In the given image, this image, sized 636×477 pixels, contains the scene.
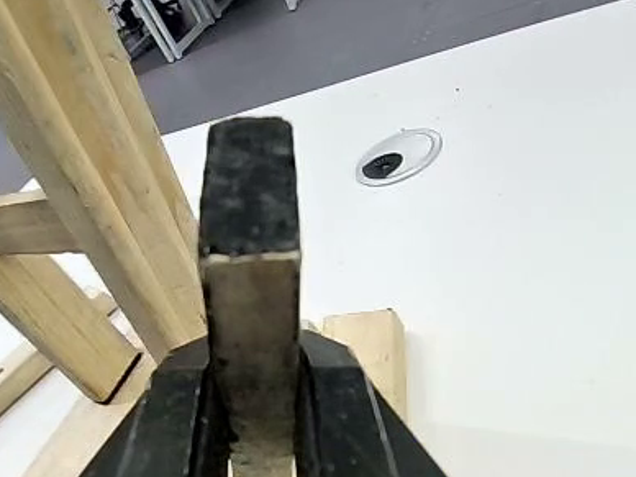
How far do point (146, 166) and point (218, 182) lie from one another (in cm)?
8.3

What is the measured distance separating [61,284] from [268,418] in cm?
20.6

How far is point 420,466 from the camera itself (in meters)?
0.062

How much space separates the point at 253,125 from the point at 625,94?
28.6 centimetres

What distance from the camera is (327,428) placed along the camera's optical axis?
65 millimetres

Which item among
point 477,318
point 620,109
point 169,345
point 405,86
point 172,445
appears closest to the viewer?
point 172,445

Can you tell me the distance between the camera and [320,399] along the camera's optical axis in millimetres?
70

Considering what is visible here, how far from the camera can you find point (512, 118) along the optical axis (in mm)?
329

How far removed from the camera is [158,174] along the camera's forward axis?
0.149m

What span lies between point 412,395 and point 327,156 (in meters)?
0.232

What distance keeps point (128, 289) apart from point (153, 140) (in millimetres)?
46

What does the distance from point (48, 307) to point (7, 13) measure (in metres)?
0.160

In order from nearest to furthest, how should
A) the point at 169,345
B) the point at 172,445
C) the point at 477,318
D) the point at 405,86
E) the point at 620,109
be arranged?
the point at 172,445, the point at 169,345, the point at 477,318, the point at 620,109, the point at 405,86

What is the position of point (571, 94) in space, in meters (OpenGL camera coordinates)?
(0.144, 0.080, -0.321)

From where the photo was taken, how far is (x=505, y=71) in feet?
1.220

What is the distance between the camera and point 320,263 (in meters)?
0.308

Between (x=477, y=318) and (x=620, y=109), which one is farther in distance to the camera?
(x=620, y=109)

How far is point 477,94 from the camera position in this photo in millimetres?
367

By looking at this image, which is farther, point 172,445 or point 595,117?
point 595,117

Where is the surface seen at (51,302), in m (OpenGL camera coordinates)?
(-0.135, -0.032, -0.238)

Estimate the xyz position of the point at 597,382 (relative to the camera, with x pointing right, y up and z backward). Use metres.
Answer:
(0.100, -0.053, -0.186)

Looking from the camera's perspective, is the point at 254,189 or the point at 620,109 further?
the point at 620,109

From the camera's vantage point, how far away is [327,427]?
0.214ft
